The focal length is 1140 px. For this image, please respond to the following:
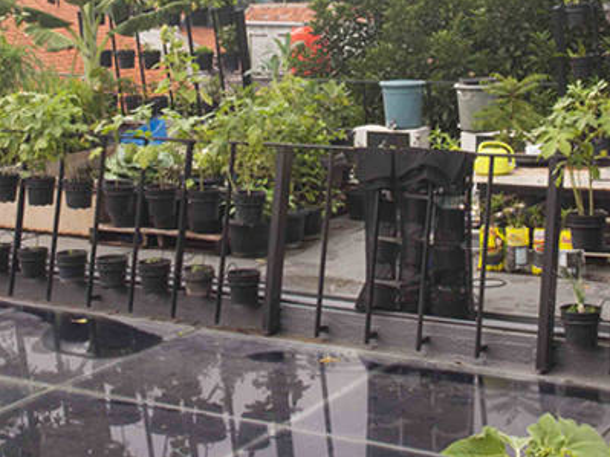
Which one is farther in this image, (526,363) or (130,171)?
(130,171)

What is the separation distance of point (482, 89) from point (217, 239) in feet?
11.9

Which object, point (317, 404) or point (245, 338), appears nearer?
point (317, 404)

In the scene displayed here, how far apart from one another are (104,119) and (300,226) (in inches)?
55.7

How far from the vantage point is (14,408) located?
406 centimetres

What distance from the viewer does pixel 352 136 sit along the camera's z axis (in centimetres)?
918

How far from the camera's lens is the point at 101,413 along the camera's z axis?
4.01 meters

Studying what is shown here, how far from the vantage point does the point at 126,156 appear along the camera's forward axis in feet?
20.9

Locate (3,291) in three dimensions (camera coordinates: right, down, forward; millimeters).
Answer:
(-1505, 308, 5706)

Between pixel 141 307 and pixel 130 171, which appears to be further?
pixel 130 171

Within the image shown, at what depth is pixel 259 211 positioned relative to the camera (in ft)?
20.5

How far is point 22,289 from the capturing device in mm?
5688

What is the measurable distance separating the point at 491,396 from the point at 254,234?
95.0 inches

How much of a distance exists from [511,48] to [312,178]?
13.3 feet

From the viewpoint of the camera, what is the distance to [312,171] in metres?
7.39

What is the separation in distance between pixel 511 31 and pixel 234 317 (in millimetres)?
6381

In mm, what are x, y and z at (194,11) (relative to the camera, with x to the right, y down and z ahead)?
(-960, -1891, 9804)

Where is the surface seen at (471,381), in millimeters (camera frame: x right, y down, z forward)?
(618, 563, 4335)

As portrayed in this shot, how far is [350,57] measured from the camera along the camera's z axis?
1170cm

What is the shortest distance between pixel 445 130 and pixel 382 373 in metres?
6.42

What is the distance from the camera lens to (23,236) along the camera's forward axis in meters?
7.24

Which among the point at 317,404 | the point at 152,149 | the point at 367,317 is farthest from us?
the point at 152,149

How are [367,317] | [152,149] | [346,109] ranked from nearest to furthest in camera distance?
[367,317] < [152,149] < [346,109]
